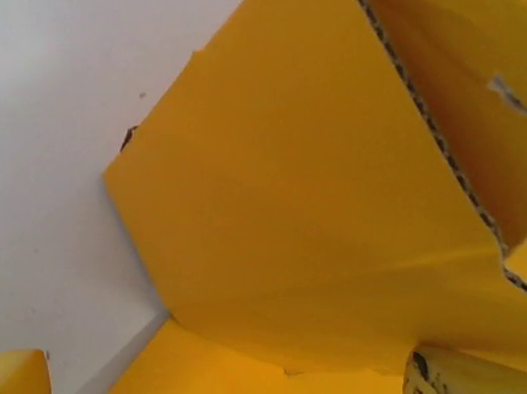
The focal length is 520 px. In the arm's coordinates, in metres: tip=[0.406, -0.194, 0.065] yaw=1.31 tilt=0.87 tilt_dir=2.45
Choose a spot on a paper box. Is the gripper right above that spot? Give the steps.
Paper box: pixel (347, 191)
Spot straight below the gripper: (147, 366)
Gap right in the picture ≈ 0.003 m
Gap up in the picture ≈ 0.026 m
Picture right, in the arm's axes = (cos(yaw), sin(yaw)) = (cos(1.31), sin(1.31)) = (0.258, 0.966)
Picture up, in the arm's axes = (-sin(yaw), cos(yaw)) = (-0.966, 0.258)
Move = gap right · picture right + gap up · picture up = 0.003 · (0.258, 0.966) + 0.026 · (-0.966, 0.258) = (-0.024, 0.010) m
Target = tip + move = (0.406, -0.194) + (-0.024, 0.010) = (0.382, -0.184) m
Length of the move = √((-0.024)² + 0.010²) = 0.026 m
Lined up (within 0.02 m)? 0.026 ≥ 0.02, so no
